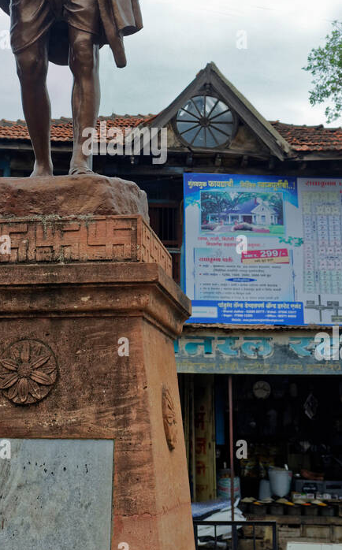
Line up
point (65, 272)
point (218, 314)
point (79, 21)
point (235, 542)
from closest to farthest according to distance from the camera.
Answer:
1. point (65, 272)
2. point (79, 21)
3. point (235, 542)
4. point (218, 314)

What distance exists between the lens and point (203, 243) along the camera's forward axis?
13319 millimetres

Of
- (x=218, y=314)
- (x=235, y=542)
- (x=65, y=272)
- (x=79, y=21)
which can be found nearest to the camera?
(x=65, y=272)

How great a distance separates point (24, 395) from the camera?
3412 mm

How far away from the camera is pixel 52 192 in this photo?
12.6 feet

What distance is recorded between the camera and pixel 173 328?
13.8 ft

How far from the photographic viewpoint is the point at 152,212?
47.0ft

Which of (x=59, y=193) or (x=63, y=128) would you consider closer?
(x=59, y=193)

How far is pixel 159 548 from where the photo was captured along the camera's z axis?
3238 millimetres

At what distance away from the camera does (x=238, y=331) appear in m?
12.8

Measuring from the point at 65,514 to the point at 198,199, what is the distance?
1041 centimetres

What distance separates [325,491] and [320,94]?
978 centimetres

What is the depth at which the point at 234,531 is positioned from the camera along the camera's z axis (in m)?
7.04

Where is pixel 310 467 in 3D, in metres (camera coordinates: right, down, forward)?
(2.55, 3.50, 15.46)

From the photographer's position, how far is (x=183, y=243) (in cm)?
1343

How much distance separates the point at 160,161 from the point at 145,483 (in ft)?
35.2

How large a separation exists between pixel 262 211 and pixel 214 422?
3783mm

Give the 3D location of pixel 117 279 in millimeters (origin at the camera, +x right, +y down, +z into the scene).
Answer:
(-223, 17, 3380)

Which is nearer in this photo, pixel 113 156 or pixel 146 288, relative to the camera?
pixel 146 288

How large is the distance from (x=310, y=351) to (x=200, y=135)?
4081mm

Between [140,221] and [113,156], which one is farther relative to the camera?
[113,156]

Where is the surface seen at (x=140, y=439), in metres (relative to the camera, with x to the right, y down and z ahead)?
(-0.12, 0.65, 3.33)

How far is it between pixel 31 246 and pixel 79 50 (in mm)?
1234
